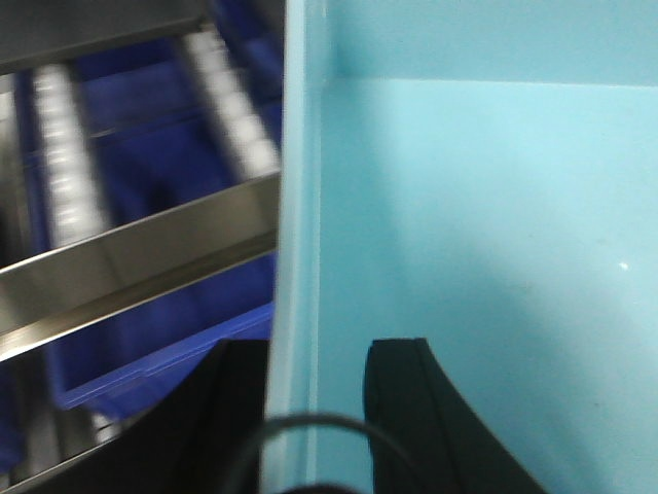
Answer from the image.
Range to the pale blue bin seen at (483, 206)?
21.1 centimeters

